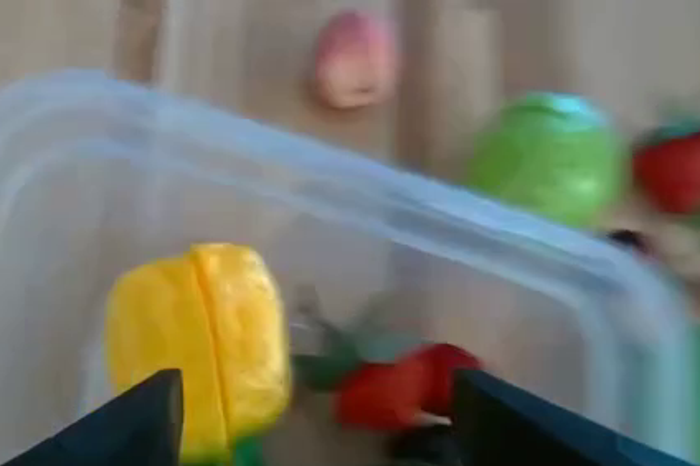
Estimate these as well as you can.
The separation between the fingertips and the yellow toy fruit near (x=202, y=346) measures four centimetres.
